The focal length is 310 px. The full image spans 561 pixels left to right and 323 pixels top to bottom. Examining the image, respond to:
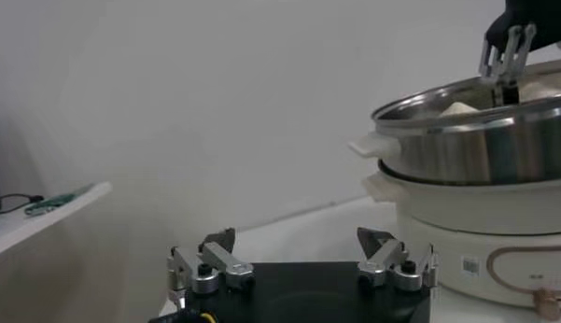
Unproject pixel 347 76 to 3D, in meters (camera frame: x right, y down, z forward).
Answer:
(0.148, -0.188, 0.675)

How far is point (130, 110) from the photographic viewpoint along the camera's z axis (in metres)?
0.678

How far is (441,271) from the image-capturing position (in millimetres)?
370

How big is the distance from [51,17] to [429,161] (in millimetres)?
766

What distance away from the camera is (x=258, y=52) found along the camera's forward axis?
66.0 centimetres

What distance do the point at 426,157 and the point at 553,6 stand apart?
0.173 meters

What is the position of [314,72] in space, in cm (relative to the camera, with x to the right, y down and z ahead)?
(7.3, -19.5, 67.2)

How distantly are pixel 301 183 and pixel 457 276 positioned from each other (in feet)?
1.363

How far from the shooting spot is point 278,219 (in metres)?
0.745

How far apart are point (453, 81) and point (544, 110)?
1.527ft

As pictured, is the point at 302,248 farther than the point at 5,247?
Yes

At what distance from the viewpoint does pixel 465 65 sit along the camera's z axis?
2.195 ft

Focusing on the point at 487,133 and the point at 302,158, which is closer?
the point at 487,133

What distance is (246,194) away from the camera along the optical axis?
28.70 inches

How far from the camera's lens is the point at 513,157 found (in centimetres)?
27.6

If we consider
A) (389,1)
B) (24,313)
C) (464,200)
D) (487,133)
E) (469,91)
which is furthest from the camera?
(24,313)

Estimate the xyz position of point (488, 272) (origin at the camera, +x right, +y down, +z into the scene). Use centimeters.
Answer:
(22.3, 11.8, 32.4)

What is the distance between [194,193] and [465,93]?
58.3cm

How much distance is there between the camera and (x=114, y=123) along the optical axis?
682 mm

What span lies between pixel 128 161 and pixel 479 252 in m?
0.684

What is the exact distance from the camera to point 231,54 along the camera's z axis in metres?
0.659

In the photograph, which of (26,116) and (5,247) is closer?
(5,247)

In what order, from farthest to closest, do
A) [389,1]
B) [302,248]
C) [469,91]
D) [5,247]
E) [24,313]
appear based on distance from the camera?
[24,313] > [389,1] > [302,248] > [469,91] > [5,247]
